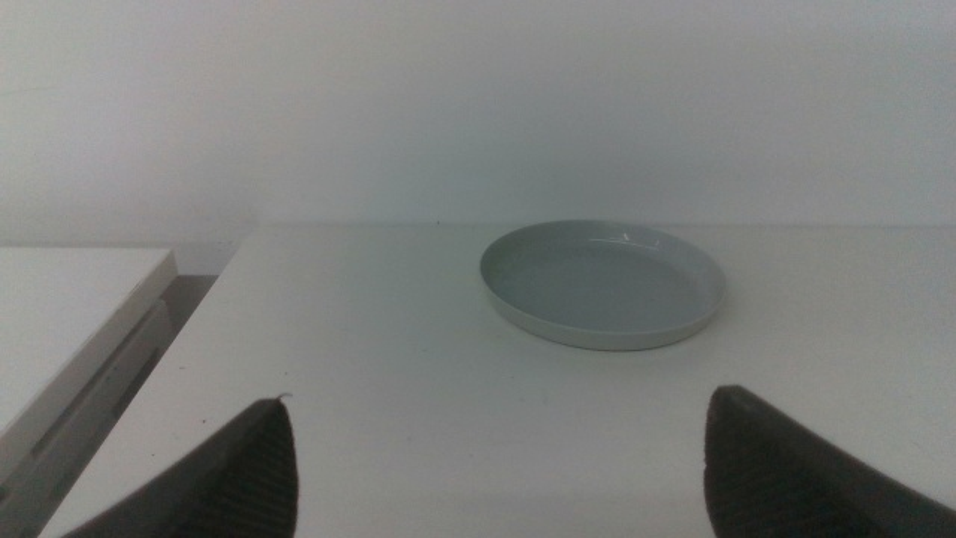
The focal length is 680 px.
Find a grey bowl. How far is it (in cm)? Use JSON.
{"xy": [604, 281], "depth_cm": 53.8}
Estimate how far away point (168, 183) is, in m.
0.621
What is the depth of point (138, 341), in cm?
53.0
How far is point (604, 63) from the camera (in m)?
0.580
